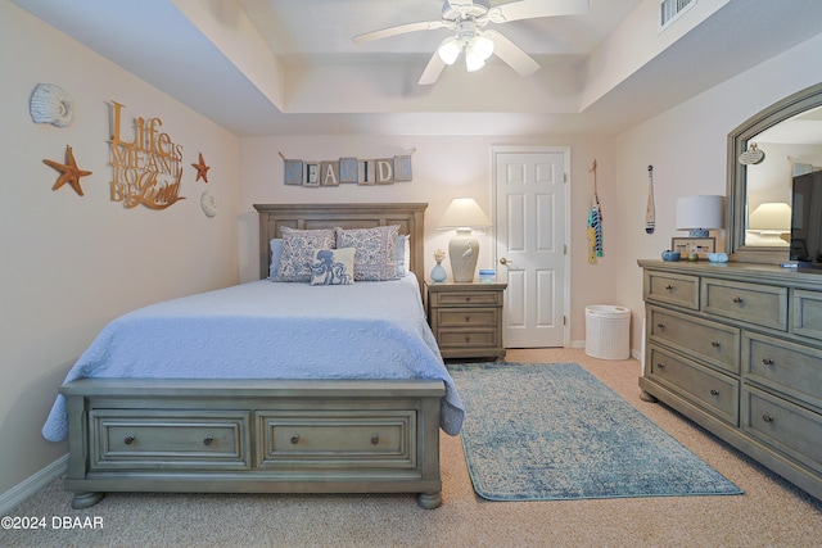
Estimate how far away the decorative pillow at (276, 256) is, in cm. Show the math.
Edge pixels: (276, 238), (274, 280)
Real span ≈ 37.7 cm
Span in the image = sqrt((276 - 274)^2 + (280 - 238)^2) = 42 px
Focal length ≈ 400 px
Distance = focal length * real span / span in the image = 400 * 37.7 / 42 = 359.0 cm
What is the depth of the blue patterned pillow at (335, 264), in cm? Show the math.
Edge pixels: (311, 266), (354, 266)
Real span ≈ 33.5 cm
Span in the image = 354 - 311 = 43 px
Distance = focal length * real span / span in the image = 400 * 33.5 / 43 = 311.6 cm
